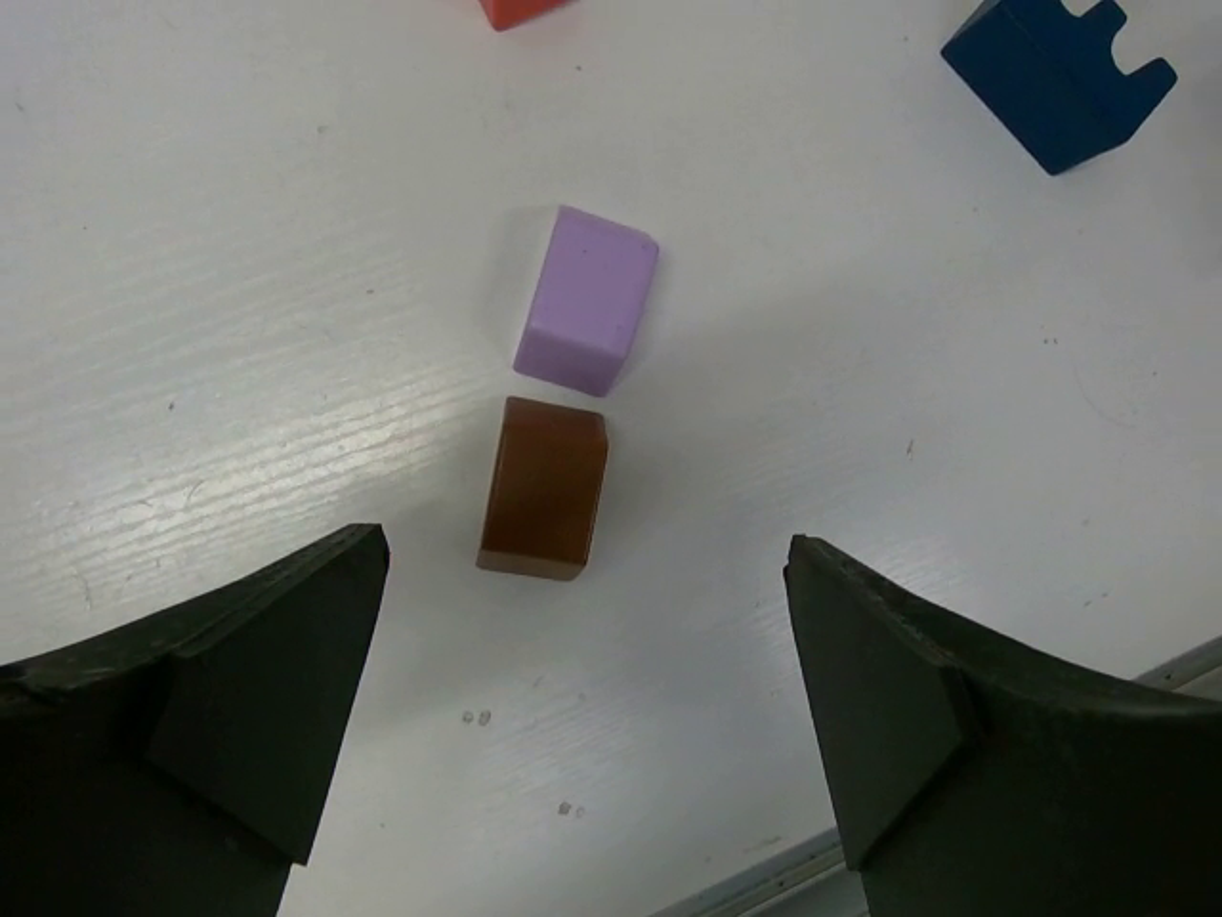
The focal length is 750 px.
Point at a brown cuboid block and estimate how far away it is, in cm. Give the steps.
Location: (548, 469)
Opposite edges: (493, 482), (598, 501)
Size in pixels = √((598 − 493)² + (501 − 482)²) = 107 px
Physical size ≈ 2.9 cm
Depth = focal length × physical size ÷ size in pixels = 750 × 2.9 ÷ 107 = 20.3 cm
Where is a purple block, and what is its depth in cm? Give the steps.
Location: (592, 295)
Opposite edges: (564, 384), (612, 223)
Size in pixels = √((612 − 564)² + (384 − 223)²) = 168 px
Physical size ≈ 4.8 cm
Depth = focal length × physical size ÷ size in pixels = 750 × 4.8 ÷ 168 = 21.4 cm
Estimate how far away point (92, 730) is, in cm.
6.8
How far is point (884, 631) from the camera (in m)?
0.096
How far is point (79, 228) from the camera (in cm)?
20.4
